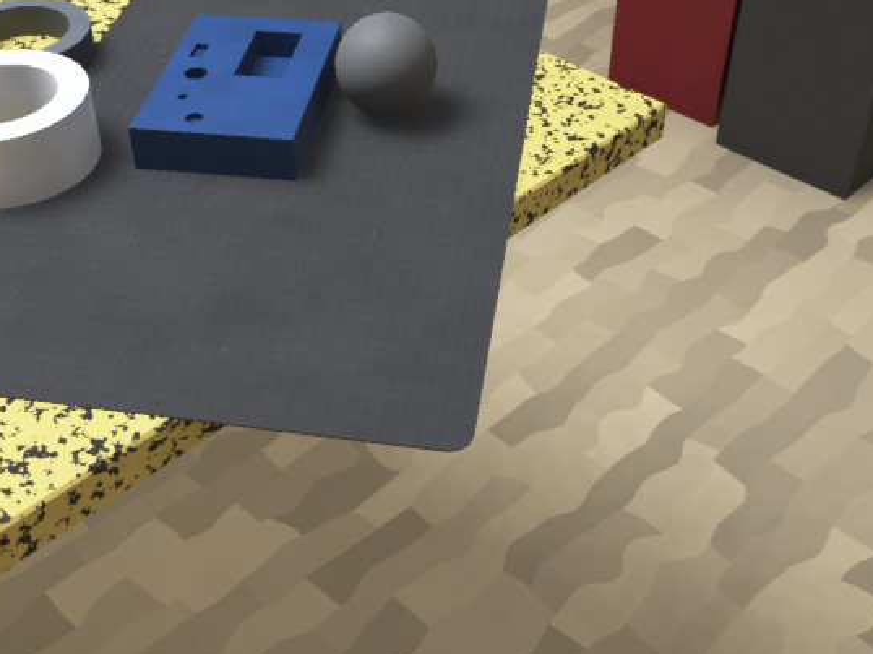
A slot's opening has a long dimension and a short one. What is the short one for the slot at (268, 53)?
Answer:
3.3 centimeters
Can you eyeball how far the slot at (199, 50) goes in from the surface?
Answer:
0.4 centimeters
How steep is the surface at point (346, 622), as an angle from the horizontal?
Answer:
0°
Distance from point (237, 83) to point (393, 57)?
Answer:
10.6 centimeters
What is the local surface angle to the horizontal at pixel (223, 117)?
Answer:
0°
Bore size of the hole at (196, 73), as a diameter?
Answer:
1.6 centimeters
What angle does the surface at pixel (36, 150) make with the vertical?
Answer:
0°
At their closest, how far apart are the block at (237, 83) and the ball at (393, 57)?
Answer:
0.9 centimeters
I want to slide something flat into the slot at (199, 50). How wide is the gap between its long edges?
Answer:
0.9 centimeters
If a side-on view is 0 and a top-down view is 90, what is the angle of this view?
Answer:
41°
